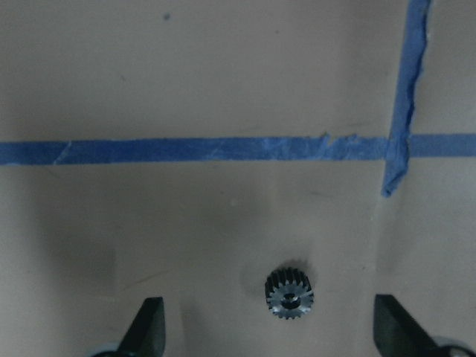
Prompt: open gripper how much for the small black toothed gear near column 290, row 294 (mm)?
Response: 22 mm

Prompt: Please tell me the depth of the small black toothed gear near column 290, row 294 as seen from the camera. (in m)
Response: 0.160 m

